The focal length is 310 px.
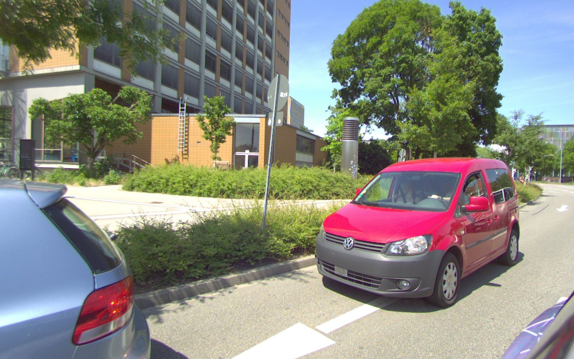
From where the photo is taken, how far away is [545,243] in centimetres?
726

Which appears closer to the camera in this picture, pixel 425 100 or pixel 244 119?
pixel 425 100

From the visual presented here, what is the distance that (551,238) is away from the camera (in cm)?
796

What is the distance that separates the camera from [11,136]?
23912 mm

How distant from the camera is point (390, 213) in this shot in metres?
4.04

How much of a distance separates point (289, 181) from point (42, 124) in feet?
66.4

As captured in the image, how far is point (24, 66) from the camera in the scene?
3.98 meters

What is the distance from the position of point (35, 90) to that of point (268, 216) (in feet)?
86.5

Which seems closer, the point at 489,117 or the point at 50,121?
the point at 50,121

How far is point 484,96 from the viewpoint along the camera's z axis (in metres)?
29.1

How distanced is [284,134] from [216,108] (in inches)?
377

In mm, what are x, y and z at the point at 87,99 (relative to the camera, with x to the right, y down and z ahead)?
(-13029, -5050, 20178)

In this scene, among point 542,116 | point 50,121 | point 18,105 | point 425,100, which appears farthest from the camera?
point 542,116

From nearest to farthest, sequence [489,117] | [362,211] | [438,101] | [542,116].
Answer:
[362,211]
[438,101]
[542,116]
[489,117]

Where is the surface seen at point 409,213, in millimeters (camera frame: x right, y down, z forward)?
(1525, 399, 3905)

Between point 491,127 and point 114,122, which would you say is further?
point 491,127

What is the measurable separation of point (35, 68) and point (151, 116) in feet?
71.7

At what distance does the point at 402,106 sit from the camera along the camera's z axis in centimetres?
1075

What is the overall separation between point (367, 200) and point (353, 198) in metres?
0.48

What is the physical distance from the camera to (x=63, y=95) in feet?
72.8

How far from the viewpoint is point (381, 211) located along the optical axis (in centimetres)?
416

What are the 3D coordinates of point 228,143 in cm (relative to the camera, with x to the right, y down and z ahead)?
(-432, -253, 2289)

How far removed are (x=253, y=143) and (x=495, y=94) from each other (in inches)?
873
